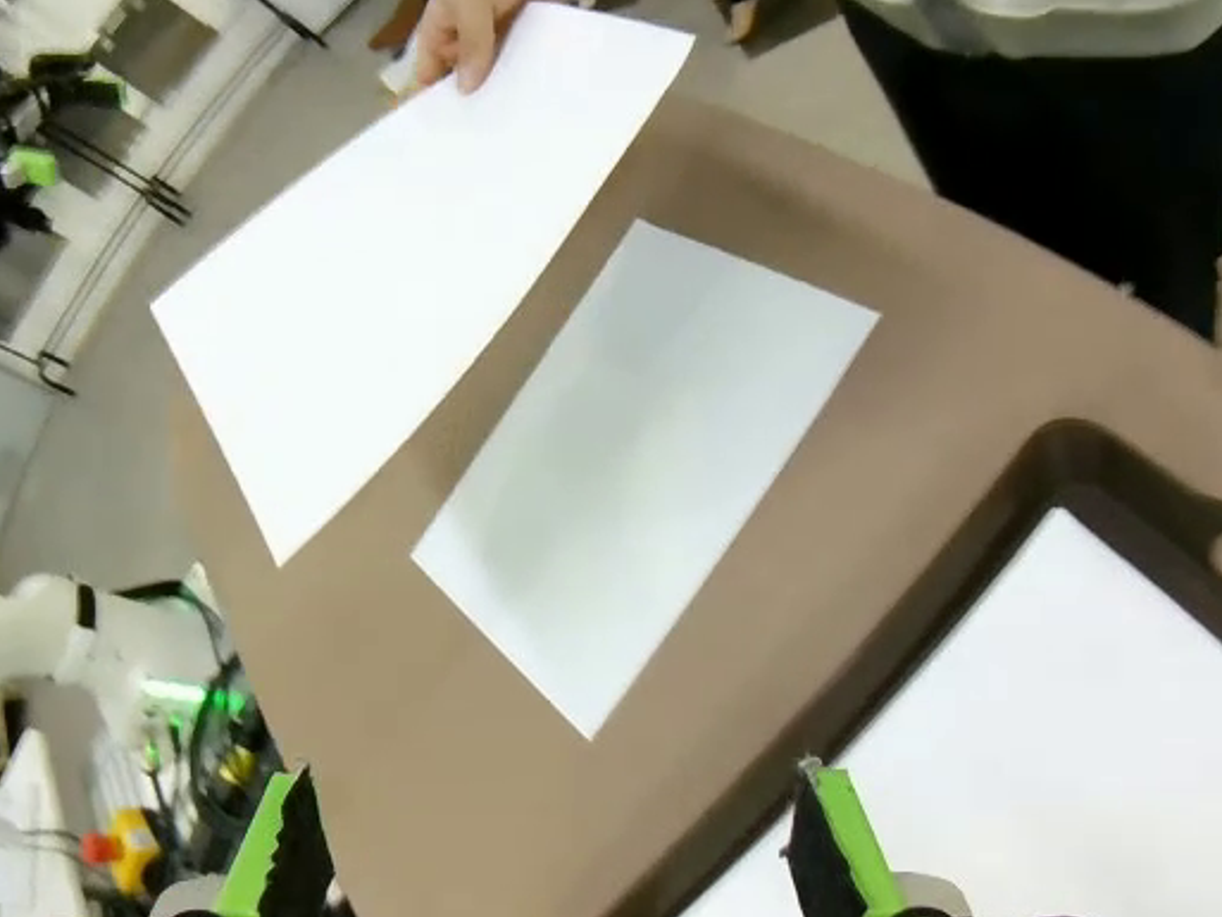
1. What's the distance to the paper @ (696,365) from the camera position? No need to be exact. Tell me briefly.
Depth: 52 centimetres.
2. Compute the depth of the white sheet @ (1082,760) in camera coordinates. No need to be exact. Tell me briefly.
Estimated at 32 centimetres.
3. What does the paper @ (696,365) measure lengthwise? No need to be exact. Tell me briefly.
About 30 centimetres, I think.
